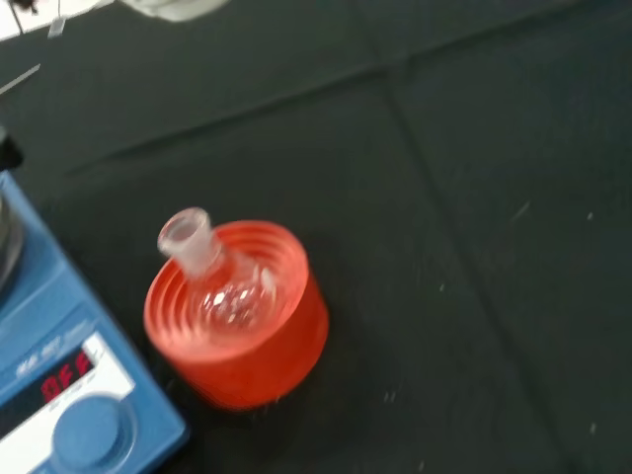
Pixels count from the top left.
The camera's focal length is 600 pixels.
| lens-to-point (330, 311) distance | 366 millimetres. |
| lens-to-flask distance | 320 millimetres. |
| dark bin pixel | Dark bin not visible. |
